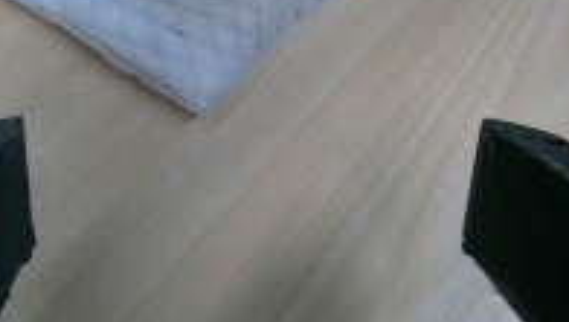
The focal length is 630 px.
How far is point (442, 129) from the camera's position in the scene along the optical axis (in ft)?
0.478

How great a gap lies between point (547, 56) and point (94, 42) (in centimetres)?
10.7

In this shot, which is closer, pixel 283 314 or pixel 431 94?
pixel 283 314

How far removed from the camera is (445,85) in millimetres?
150

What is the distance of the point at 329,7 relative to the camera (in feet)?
0.496

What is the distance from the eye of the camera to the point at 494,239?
0.096m

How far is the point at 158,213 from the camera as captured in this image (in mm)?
124

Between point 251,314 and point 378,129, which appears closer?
point 251,314

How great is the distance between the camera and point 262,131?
136 mm

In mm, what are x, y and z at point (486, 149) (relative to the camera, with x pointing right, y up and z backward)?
(29, 2, -96)

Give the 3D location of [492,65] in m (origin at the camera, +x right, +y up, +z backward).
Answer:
(0.048, 0.023, -0.155)

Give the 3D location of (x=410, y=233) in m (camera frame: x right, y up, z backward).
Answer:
(0.025, -0.015, -0.135)

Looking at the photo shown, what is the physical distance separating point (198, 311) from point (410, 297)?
42 mm

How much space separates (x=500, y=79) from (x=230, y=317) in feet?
0.277

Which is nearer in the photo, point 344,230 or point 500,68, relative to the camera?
point 344,230

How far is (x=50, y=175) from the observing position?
0.121 meters

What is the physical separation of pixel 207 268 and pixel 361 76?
5.6 cm

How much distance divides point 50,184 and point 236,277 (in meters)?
0.041

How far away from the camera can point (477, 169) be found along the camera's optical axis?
9.8 centimetres

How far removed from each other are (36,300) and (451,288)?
8.1 cm

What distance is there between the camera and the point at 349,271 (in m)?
0.129
